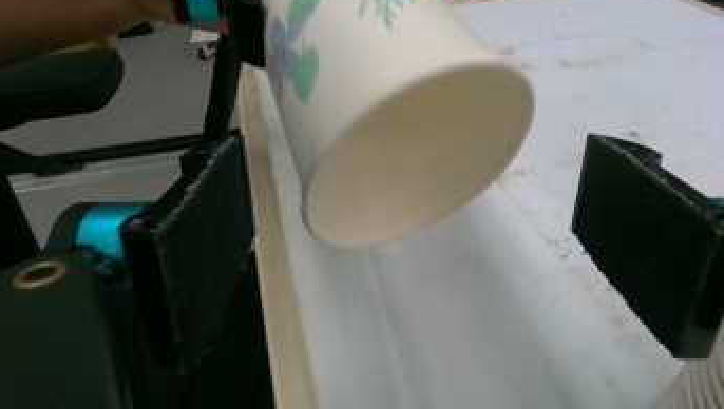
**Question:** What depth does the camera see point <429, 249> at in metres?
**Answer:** 0.256m

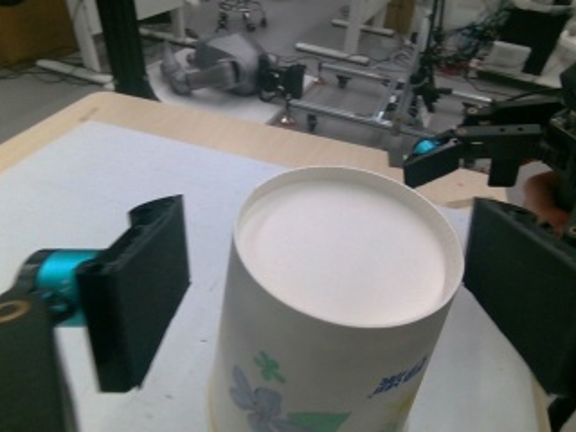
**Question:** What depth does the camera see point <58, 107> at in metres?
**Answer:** 1.756m

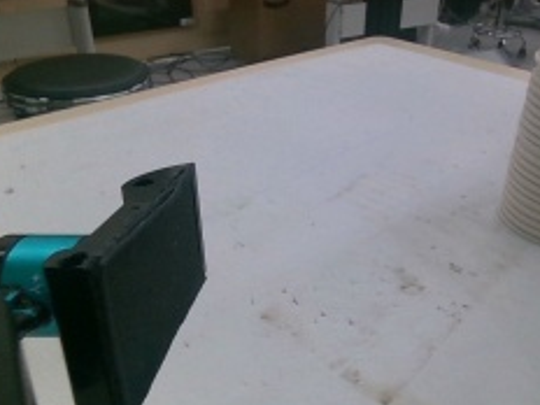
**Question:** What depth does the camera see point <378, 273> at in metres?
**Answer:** 0.268m

